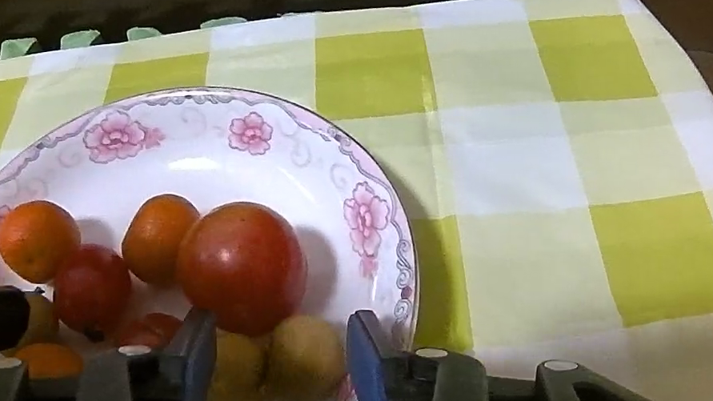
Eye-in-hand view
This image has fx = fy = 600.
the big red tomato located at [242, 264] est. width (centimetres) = 4
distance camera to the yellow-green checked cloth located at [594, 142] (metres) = 0.23
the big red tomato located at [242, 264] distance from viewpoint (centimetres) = 18
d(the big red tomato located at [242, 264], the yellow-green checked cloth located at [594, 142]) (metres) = 0.16
